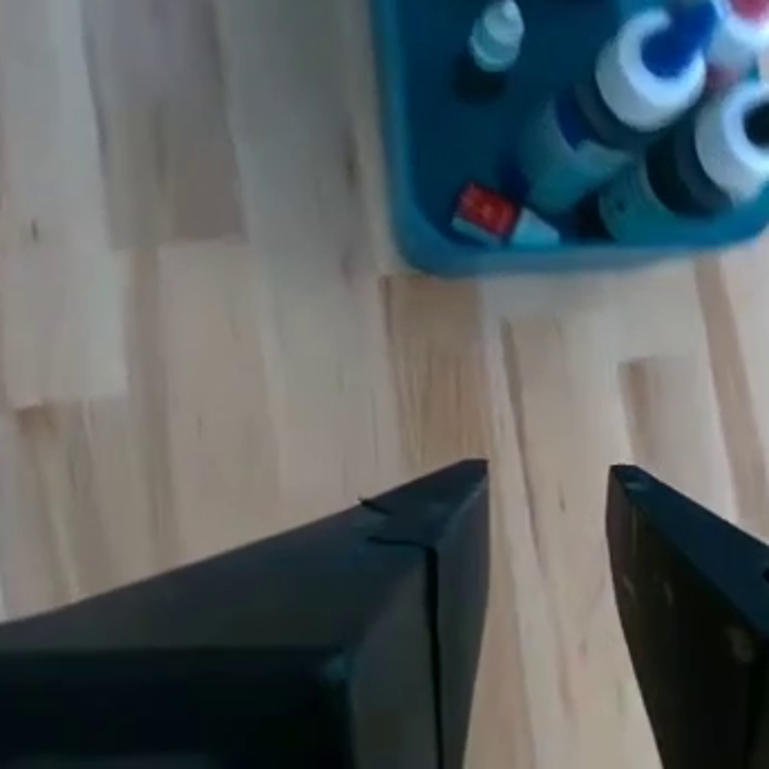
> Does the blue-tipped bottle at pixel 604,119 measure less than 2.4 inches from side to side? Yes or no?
yes
